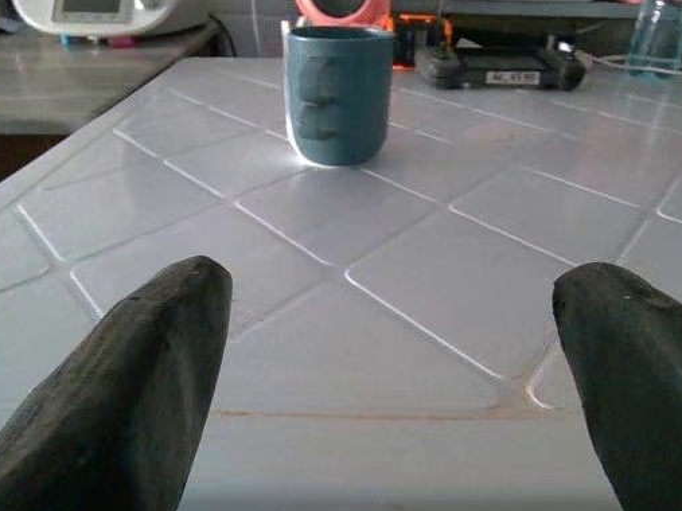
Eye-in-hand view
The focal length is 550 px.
1. Can you tell how far the spot at pixel 176,106 is from the camera (inches)? No need to be exact. Answer in JSON.
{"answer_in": 22}
2. Can you tell how far the mug at pixel 338,92 is from the camera (inches)? No need to be exact. Answer in JSON.
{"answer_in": 14}
3. Can you tell how far the spot at pixel 307,378 is from the camera (inches)? No need to be exact. Answer in JSON.
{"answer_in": 8}
4. Can you tell how far the spot at pixel 137,125 is from the camera (inches)? No need to be exact. Answer in JSON.
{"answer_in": 20}
5. Can you tell how far the spot at pixel 470,3 is from the camera (inches)? No need to be exact. Answer in JSON.
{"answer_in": 31}
